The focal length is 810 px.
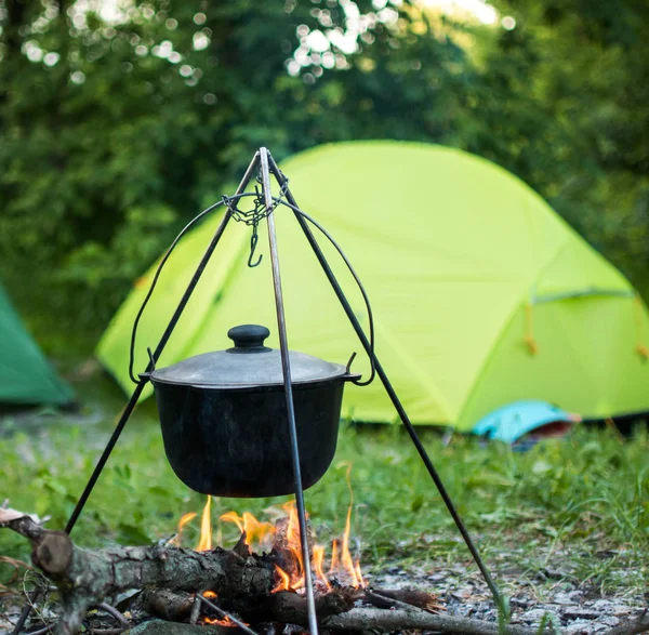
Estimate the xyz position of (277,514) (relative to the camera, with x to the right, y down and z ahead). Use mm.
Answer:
(-180, 754, 3098)

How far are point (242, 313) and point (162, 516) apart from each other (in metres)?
1.73

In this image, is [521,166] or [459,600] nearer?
[459,600]

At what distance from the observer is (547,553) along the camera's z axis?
9.27ft

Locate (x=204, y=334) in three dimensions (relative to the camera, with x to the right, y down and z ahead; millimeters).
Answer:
(-730, 106, 4941)

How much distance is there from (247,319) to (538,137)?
167 inches

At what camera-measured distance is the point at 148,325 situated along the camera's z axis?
5723 millimetres

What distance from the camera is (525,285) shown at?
4914 mm

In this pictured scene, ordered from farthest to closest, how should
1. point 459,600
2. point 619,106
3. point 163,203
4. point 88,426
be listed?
point 619,106 → point 163,203 → point 88,426 → point 459,600

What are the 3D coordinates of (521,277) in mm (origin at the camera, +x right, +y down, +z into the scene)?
(1209, -245, 4953)

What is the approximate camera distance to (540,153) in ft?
25.6

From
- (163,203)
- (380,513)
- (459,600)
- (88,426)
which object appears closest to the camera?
(459,600)

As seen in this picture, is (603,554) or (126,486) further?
(126,486)

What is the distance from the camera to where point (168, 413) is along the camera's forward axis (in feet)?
6.85

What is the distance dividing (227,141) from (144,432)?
11.3 ft

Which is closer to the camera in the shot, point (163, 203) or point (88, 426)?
point (88, 426)

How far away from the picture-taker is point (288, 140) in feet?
23.0

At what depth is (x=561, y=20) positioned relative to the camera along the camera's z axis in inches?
329

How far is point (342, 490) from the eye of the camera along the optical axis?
3477mm

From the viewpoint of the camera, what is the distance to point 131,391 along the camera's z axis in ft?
18.8

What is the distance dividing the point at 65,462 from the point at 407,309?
2.16m

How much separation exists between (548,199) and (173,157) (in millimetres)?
3550

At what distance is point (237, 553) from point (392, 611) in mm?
453
